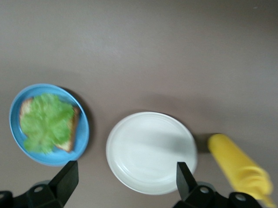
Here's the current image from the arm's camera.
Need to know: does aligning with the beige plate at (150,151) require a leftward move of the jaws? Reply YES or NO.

NO

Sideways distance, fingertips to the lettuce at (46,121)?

19.9 cm to the left

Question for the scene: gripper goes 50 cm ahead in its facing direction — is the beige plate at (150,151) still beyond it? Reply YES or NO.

NO

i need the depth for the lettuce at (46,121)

37.5 cm

